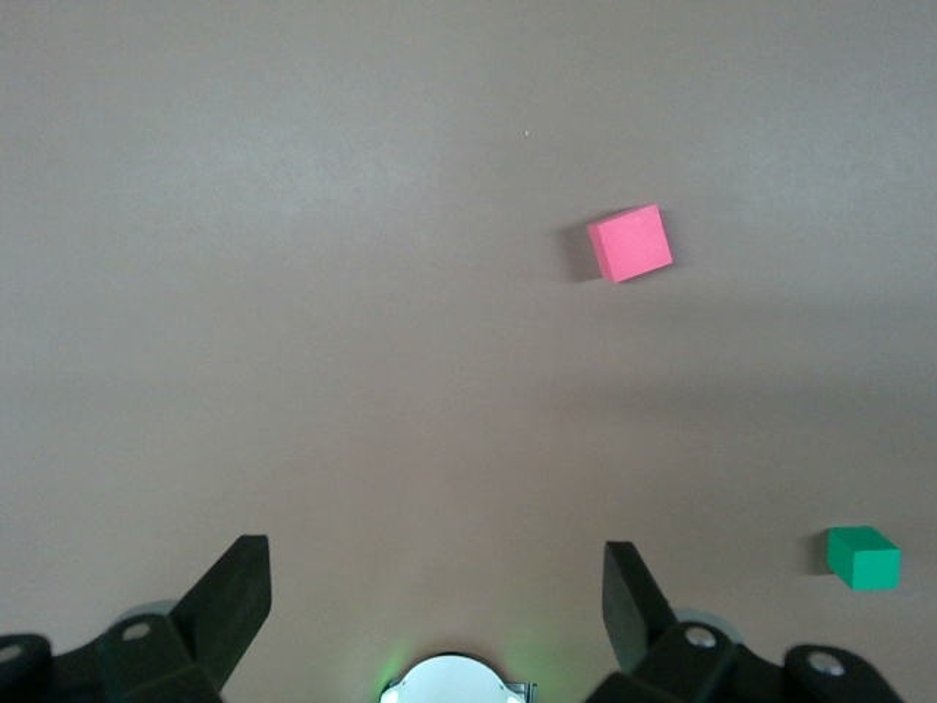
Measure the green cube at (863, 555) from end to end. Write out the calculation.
Real size ≈ 7.2 cm
Edges: (863, 526), (863, 589)
Apparent size = 589 - 526 = 63 px
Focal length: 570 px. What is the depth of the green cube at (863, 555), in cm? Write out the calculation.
Depth = focal length · real size / apparent size = 570 · 7.2 / 63 = 65.1 cm
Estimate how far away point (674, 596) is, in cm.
69.8
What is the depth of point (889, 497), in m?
0.658
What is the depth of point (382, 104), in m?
0.581
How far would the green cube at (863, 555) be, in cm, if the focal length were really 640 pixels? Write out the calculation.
Depth = focal length · real size / apparent size = 640 · 7.2 / 63 = 73.1 cm
